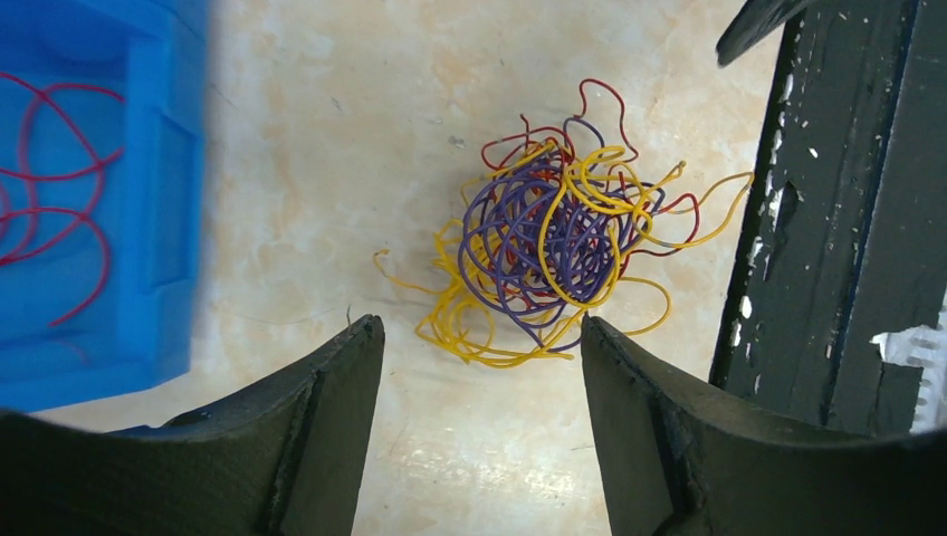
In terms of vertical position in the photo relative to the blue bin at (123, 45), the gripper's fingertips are further down.
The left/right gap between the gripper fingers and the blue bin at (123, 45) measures 5.8 inches to the left.
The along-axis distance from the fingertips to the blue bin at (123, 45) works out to 4.5 inches.
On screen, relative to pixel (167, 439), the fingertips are higher.
